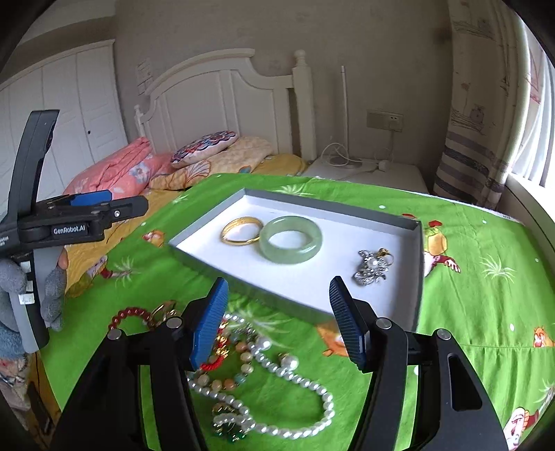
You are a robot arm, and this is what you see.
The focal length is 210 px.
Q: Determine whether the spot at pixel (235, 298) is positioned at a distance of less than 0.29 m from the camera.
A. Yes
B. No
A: A
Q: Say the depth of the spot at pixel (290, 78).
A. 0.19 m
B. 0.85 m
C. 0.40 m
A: B
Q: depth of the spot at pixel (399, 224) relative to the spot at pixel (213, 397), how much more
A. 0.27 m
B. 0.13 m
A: B
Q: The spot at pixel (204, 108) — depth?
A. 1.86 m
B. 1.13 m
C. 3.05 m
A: B
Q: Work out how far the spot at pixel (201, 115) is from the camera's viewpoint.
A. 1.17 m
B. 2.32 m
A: A
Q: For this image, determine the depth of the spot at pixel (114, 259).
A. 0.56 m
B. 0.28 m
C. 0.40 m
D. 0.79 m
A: B
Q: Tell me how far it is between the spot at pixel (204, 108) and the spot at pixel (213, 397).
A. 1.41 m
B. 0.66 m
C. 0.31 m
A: A
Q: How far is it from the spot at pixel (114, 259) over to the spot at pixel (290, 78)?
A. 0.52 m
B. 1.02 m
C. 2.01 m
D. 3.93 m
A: B
